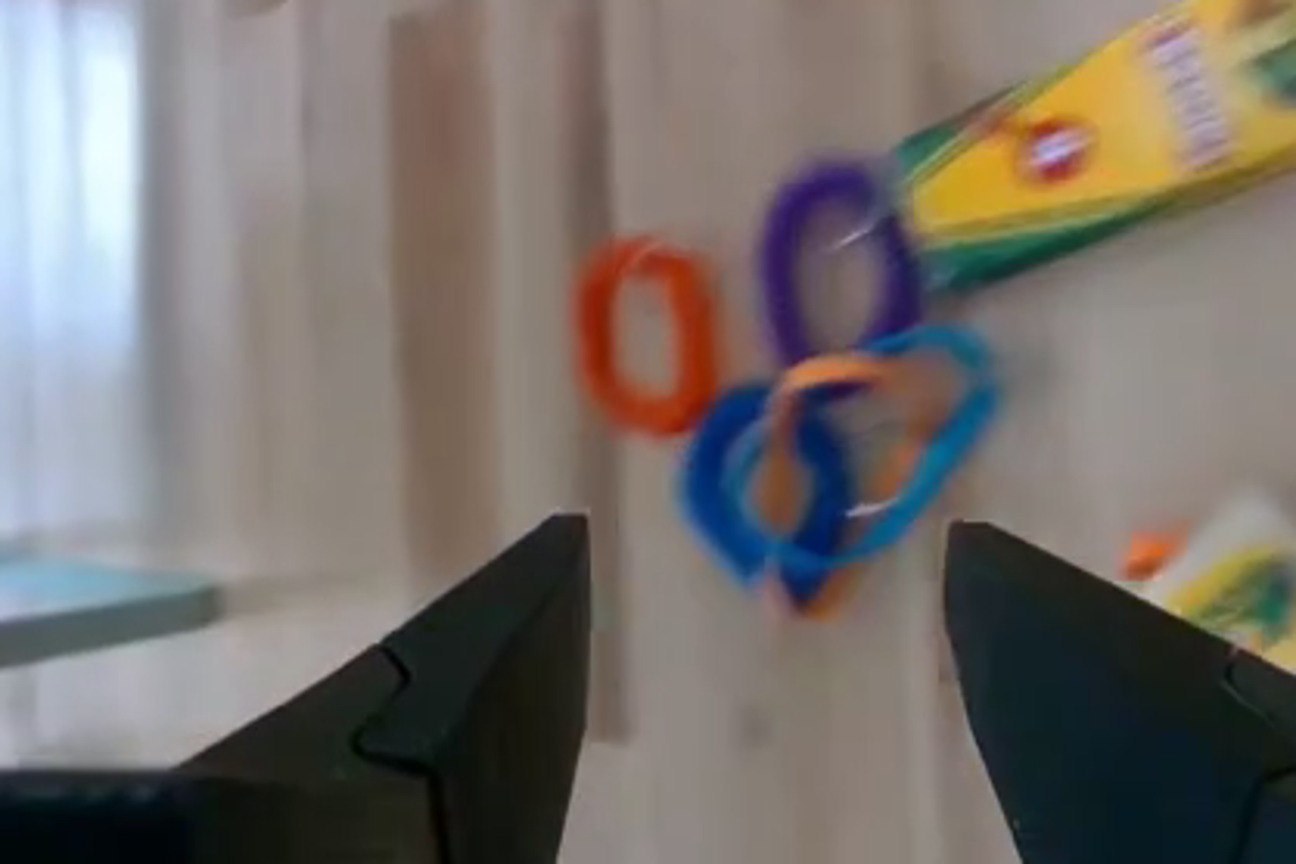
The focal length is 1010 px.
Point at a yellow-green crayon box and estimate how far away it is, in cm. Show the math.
Position in the image: (1247, 82)
Edge pixels: (1104, 44), (1180, 208)
Apparent span = sqrt((1180 - 1104)^2 + (208 - 44)^2) = 181 px
True span: about 3.9 cm
Distance = focal length * true span / apparent span = 1010 * 3.9 / 181 = 21.8 cm
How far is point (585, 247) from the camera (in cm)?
29.7
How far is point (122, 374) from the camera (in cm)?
41.1
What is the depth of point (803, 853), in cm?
26.3
